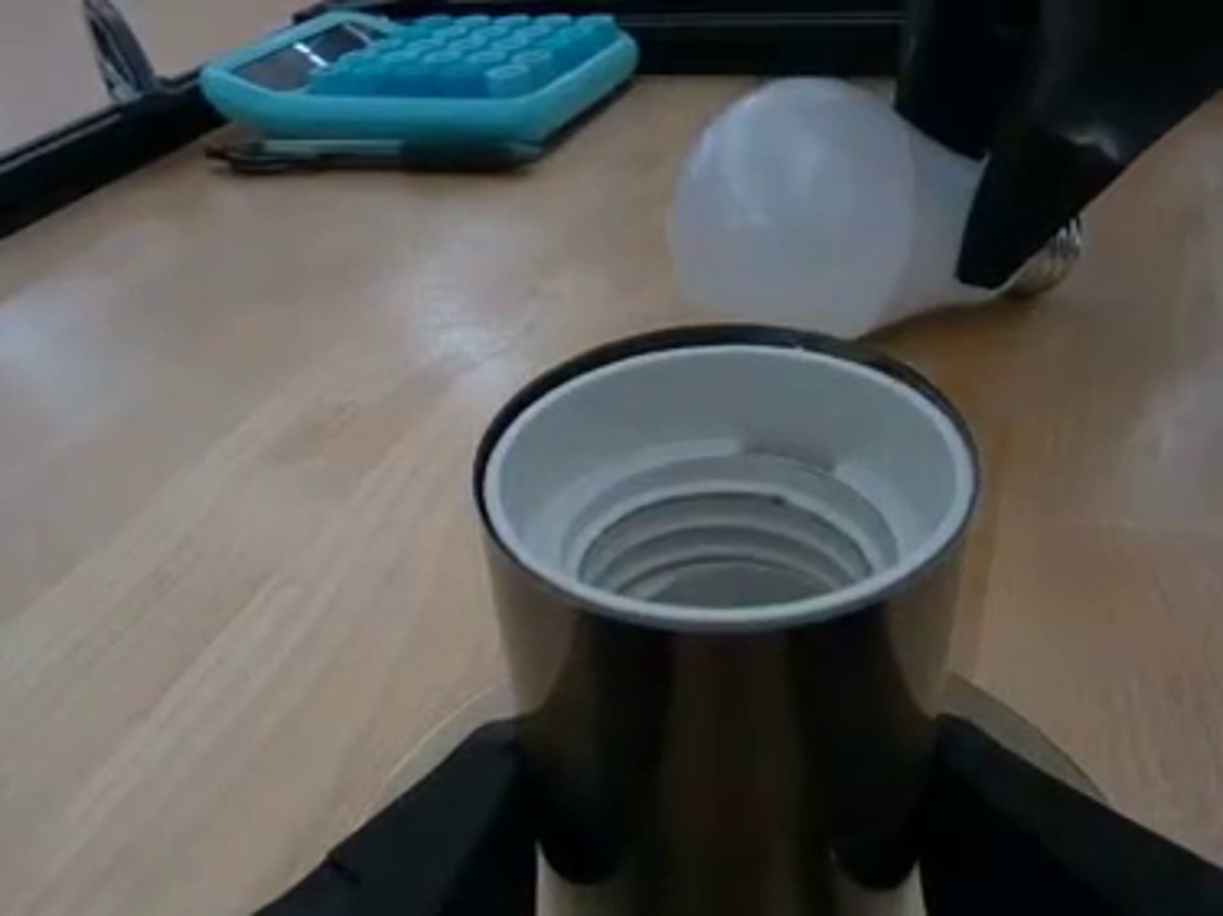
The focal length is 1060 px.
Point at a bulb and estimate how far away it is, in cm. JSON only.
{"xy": [823, 197], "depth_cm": 23.0}
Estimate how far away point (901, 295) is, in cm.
23.9
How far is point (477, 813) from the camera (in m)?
0.083
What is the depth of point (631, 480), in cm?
10.2
